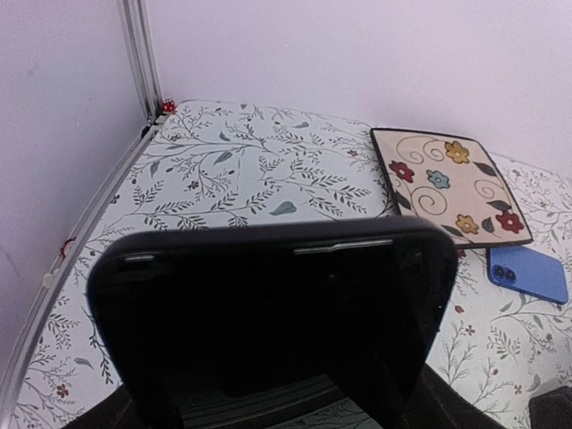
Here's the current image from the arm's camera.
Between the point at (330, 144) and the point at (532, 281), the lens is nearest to the point at (532, 281).
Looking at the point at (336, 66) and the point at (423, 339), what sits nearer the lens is the point at (423, 339).
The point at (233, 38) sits 0.40 metres from the camera.
